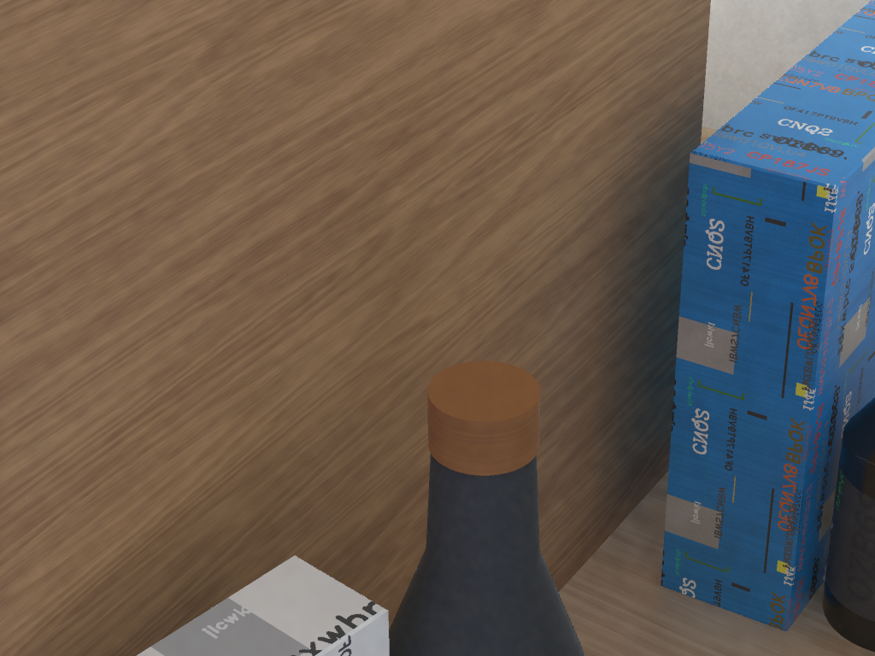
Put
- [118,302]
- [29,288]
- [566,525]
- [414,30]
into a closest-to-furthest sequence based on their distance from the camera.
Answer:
[29,288]
[118,302]
[414,30]
[566,525]

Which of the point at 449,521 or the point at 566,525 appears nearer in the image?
the point at 449,521

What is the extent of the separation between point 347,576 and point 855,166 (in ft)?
0.77

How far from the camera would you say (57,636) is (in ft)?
1.66

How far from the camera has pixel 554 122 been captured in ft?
2.22

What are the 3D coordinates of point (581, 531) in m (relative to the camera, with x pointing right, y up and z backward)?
(0.061, -0.086, -0.806)

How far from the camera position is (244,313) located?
0.54m

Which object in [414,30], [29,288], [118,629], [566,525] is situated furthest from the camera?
[566,525]

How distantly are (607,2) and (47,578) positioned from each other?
1.019 feet

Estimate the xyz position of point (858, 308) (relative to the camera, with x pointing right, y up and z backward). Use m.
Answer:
(0.162, 0.007, -0.739)

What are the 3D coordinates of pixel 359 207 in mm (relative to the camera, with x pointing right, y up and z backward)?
(-24, 36, -579)

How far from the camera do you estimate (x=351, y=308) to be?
591mm

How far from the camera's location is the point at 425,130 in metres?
0.60

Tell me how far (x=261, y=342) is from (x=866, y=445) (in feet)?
0.94

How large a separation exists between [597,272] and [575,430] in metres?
0.07

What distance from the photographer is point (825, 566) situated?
0.80m

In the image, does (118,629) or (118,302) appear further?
(118,629)

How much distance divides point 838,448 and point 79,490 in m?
0.37

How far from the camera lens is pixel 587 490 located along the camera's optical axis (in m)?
0.80

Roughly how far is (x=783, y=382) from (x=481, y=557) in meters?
0.24

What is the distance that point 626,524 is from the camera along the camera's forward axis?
0.84 meters

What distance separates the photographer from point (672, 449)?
2.520 ft

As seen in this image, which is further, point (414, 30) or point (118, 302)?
point (414, 30)
